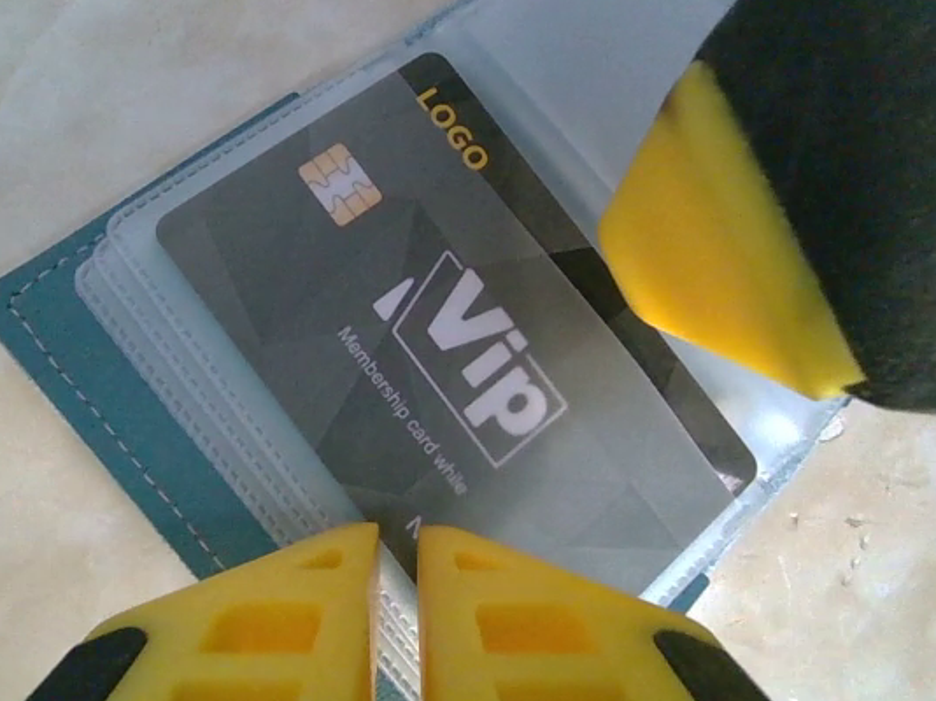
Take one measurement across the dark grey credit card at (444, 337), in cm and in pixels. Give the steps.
True size ≈ 8.6 cm
Endpoints: (291, 136), (638, 590)
Size in the image = √((638 − 291)² + (590 − 136)²) = 571 px
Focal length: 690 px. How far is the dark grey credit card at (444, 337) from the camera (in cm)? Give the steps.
Distance from the camera = focal length × true size ÷ size in the image = 690 × 8.6 ÷ 571 = 10.4 cm
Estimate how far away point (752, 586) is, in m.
0.114
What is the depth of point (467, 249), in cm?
10.9
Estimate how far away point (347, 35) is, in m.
0.128
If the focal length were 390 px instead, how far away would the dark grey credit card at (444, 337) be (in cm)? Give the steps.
Distance from the camera = focal length × true size ÷ size in the image = 390 × 8.6 ÷ 571 = 5.9 cm
